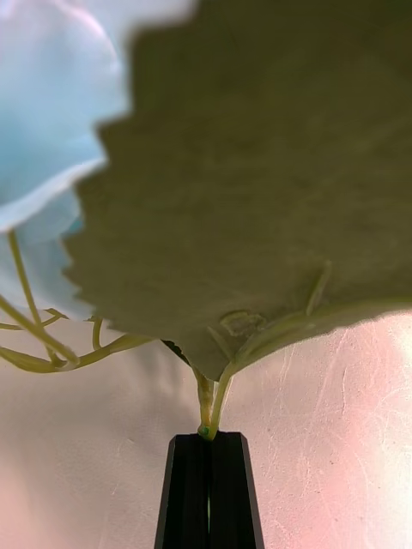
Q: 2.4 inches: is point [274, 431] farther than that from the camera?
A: yep
